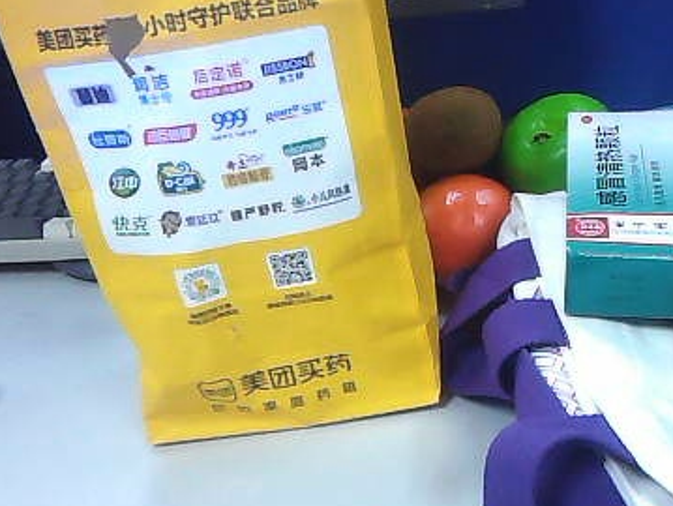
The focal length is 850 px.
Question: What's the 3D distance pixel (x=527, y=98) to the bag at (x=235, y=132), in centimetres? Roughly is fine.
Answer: 40 cm.

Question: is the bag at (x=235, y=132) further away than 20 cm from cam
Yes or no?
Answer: Yes.

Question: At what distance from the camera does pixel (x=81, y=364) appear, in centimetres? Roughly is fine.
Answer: 55 cm.

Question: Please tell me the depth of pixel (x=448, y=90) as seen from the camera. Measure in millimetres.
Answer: 543 mm.

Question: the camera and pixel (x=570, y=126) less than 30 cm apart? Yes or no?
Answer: No.

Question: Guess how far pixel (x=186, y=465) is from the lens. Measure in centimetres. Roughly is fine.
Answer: 43 cm.

